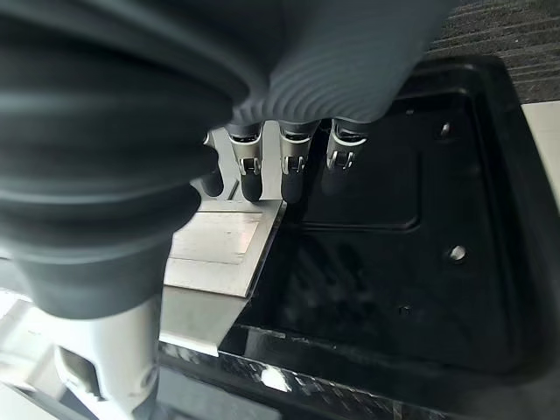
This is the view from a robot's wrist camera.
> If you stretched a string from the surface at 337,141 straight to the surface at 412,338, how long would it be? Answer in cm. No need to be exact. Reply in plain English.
The distance from the surface at 337,141 to the surface at 412,338 is 11 cm.
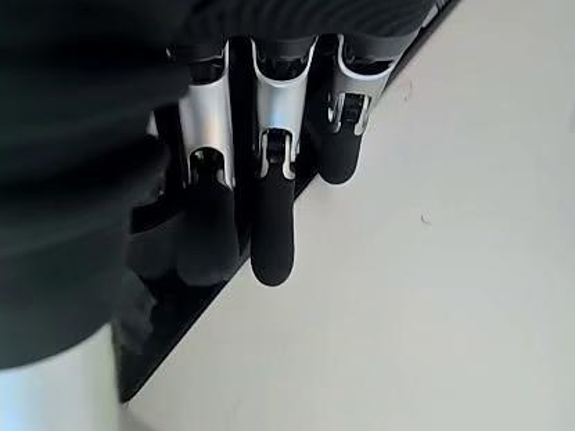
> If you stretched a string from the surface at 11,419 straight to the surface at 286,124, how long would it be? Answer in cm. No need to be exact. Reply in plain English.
The distance from the surface at 11,419 to the surface at 286,124 is 10 cm.
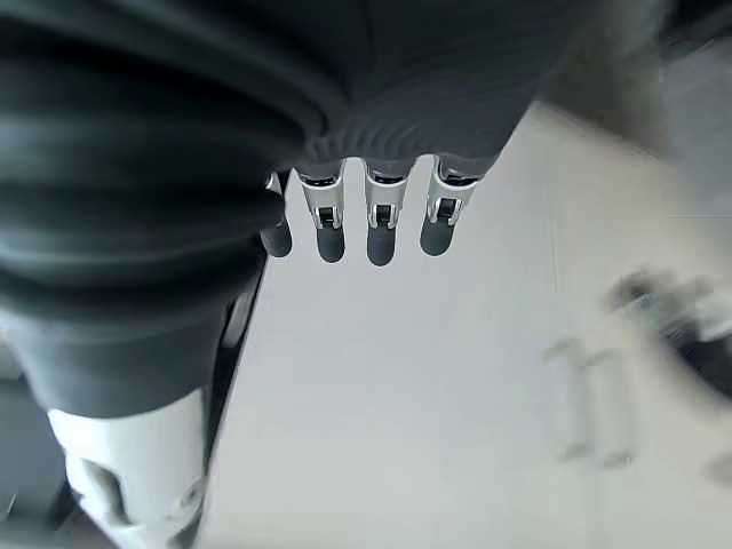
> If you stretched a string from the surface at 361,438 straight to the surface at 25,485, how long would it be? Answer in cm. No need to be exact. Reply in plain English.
The distance from the surface at 361,438 to the surface at 25,485 is 30 cm.
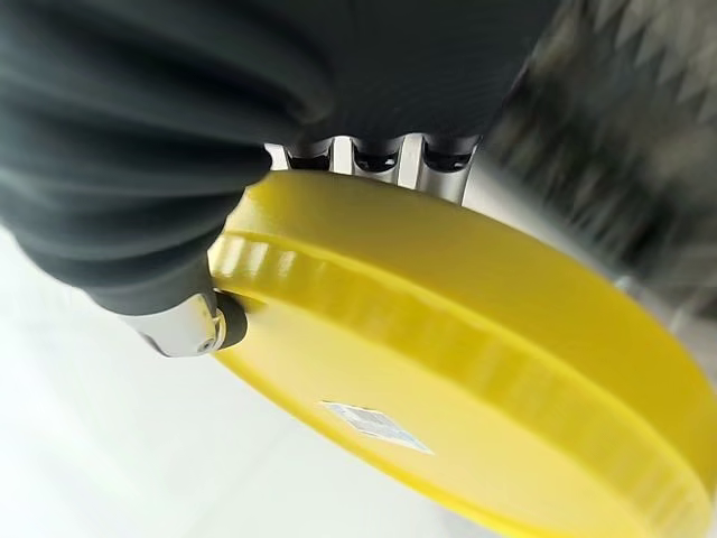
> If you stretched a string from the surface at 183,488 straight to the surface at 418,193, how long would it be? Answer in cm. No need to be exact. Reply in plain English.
The distance from the surface at 183,488 to the surface at 418,193 is 59 cm.
